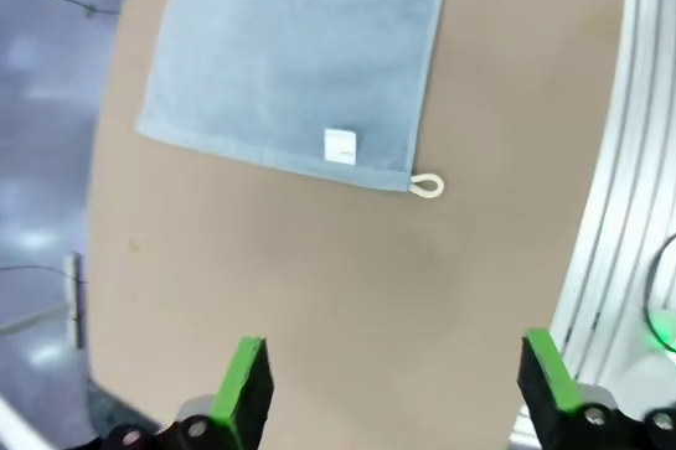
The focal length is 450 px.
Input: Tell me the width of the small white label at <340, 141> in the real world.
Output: 3.1 cm.
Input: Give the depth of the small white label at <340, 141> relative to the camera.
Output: 43.0 cm.
